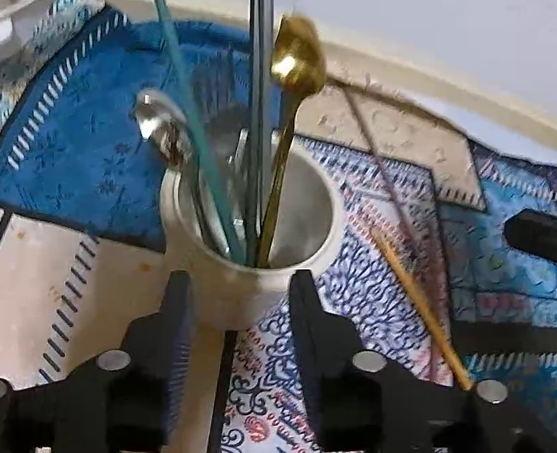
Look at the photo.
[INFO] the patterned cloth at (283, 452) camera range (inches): 9
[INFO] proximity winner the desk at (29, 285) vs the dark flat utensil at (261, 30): dark flat utensil
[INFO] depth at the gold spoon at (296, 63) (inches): 8
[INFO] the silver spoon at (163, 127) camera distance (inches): 7
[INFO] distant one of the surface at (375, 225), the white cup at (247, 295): surface at (375, 225)
